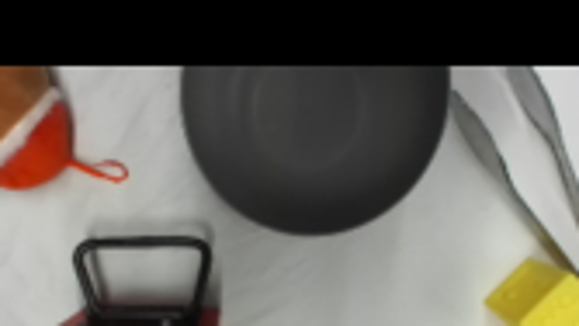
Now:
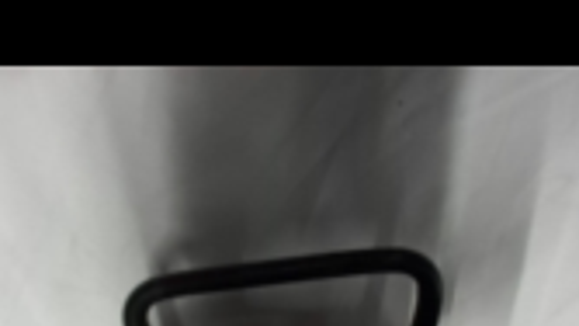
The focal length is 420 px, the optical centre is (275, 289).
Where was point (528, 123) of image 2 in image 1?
[262, 245]
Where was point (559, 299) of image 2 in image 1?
out of view
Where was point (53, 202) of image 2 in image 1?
[46, 256]
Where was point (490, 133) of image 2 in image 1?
[246, 247]
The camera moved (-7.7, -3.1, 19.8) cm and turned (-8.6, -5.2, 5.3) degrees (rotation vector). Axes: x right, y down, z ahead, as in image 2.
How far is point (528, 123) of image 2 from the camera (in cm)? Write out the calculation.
In image 1: (262, 245)
Lens distortion: small
With the camera's turn undone = (262, 245) rotated by (8.6, 5.2, -5.3) degrees = (293, 179)
Parallax in x = 293 − 528 = -235 px
Pixels from centre = 293 − 275 = 18 px
Depth = (focal length × move right − pixels from centre × move ahead) ÷ parallax = (420 × (-7.7) − 18 × 19.8) ÷ (-235) = (-3234 − 356.4) ÷ (-235) = -3590.4 ÷ (-235) = 15.3 cm
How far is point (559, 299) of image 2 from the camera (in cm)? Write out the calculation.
In image 1: out of view, so can't triangulate
Depth by eye ≈ 18.8 cm
